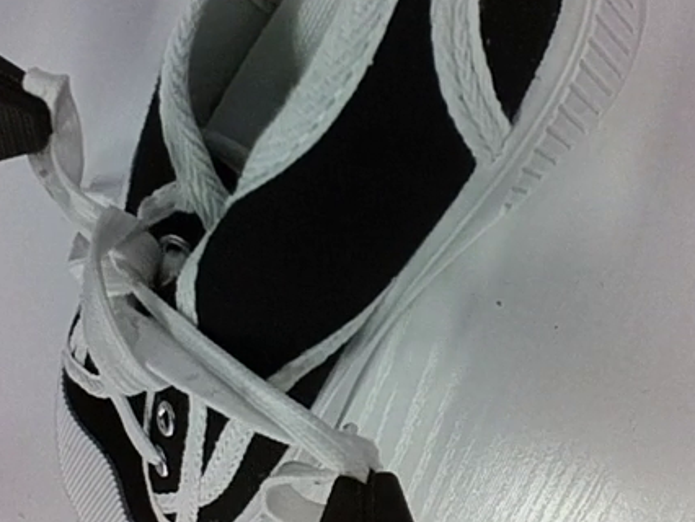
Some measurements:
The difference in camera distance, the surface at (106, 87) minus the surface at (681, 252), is four inches.
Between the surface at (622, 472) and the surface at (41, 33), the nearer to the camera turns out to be the surface at (622, 472).
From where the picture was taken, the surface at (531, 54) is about three inches away.
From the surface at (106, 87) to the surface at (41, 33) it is three inches.
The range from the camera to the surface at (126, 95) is eight inches.
